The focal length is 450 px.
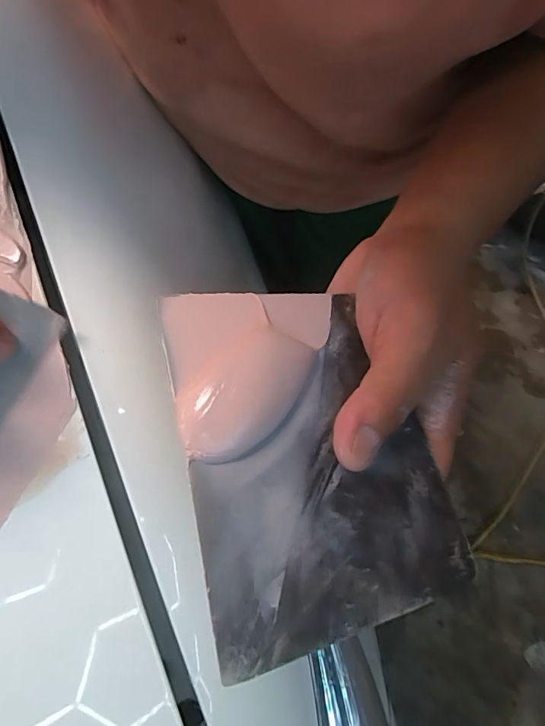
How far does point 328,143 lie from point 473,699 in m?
1.309

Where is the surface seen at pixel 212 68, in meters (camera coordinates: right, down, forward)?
(-0.039, -0.193, 0.293)

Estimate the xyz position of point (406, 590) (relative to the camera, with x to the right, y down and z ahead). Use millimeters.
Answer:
(47, 79, 155)

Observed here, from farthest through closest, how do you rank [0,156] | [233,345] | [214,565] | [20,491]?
[0,156], [20,491], [233,345], [214,565]

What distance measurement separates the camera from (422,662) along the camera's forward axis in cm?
114.4

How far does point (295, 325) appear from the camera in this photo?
194 mm

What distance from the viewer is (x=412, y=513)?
0.550 ft

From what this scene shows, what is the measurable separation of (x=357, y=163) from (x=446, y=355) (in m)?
0.250

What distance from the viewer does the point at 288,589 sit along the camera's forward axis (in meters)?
0.150

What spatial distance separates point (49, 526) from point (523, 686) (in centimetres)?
130.4

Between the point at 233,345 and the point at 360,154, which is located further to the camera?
the point at 360,154

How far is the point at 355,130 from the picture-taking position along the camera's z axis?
32.3 cm

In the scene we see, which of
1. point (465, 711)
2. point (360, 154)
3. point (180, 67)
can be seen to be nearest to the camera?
point (180, 67)

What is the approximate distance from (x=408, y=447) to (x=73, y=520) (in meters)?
0.165

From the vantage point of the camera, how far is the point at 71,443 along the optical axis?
8.83 inches

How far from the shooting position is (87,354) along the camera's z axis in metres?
0.240

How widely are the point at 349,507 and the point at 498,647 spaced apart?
125.5cm

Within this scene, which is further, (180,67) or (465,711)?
(465,711)

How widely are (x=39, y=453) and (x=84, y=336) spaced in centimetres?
6.4

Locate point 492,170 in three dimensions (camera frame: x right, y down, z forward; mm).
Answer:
(111, -97, 225)

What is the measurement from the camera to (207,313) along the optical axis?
0.620 ft

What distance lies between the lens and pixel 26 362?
22.1 cm
